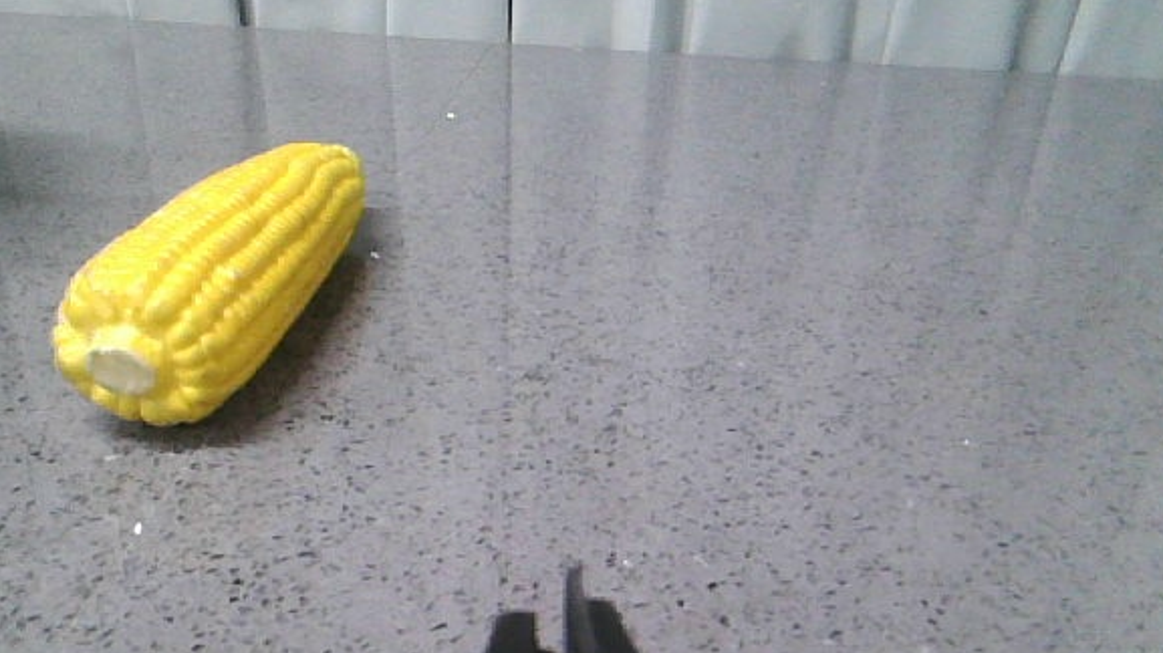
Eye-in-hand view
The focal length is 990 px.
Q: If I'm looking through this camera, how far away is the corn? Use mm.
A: ~252 millimeters.
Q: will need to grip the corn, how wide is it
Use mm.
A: ~51 millimeters.
